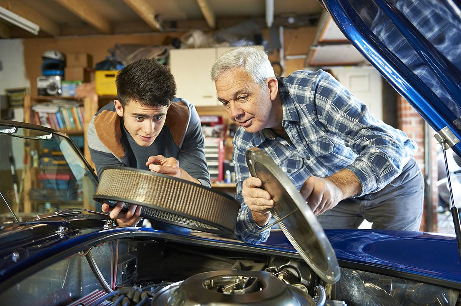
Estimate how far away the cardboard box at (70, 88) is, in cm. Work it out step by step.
Opposite edges: (61, 82), (82, 83)
Physical size ~ 30.0 cm
Size in the image = sqrt((82 - 61)**2 + (83 - 82)**2) = 21 px
Focal length ~ 380 px
Depth = focal length * physical size / size in the image = 380 * 30.0 / 21 = 542.9 cm
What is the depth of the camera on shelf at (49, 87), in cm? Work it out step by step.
Opposite edges: (36, 85), (61, 85)
Physical size ~ 35.9 cm
Size in the image = 61 - 36 = 25 px
Depth = focal length * physical size / size in the image = 380 * 35.9 / 25 = 545.7 cm
